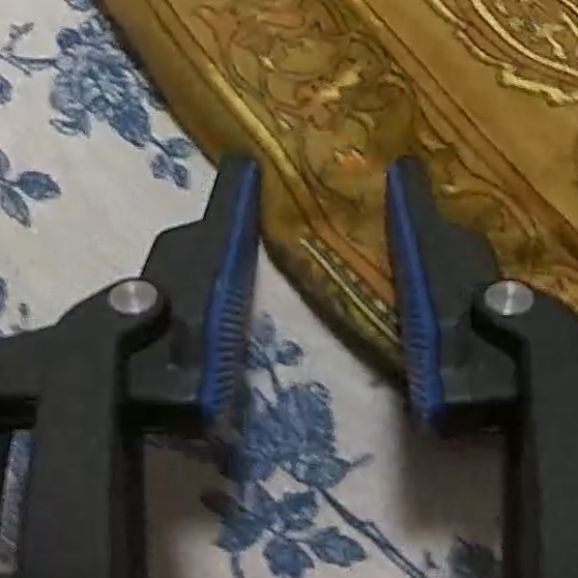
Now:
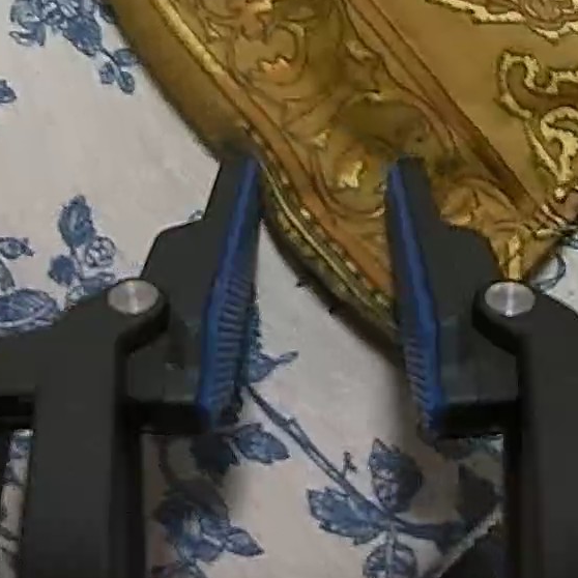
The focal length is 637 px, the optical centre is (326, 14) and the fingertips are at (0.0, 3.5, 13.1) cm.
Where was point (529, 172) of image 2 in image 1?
out of view
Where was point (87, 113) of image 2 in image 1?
[140, 209]
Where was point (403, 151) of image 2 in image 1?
[484, 238]
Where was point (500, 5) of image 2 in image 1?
[573, 85]
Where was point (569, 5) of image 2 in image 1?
out of view
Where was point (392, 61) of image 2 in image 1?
[465, 150]
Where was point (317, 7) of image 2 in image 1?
[386, 96]
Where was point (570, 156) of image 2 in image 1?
out of view
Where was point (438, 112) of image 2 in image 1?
[517, 199]
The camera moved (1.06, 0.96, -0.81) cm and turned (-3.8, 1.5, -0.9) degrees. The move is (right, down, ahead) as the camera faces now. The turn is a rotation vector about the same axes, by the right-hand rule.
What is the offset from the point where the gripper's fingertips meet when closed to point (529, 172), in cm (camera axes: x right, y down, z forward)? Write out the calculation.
Match in image 1: out of view, so can't triangulate
Depth ≈ 13.3 cm
Right of the camera ≈ 4.5 cm
Down from the camera ≈ 3.5 cm
Offset = (right, down, depth) - fingertips = (4.5, 3.5, 13.3) - (0.0, 3.5, 13.1) = (4.5, 0.0, 0.2) cm
Between the fingers? maybe
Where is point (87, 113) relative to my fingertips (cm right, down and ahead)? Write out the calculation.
Match in image 1: (140, 209)
Lens distortion: too large to triangulate
Depth ≈ 13.3 cm
Right of the camera ≈ -5.3 cm
Down from the camera ≈ 2.2 cm
Offset = (right, down, depth) - fingertips = (-5.3, 2.2, 13.3) - (0.0, 3.5, 13.1) = (-5.3, -1.3, 0.2) cm
Between the fingers? no
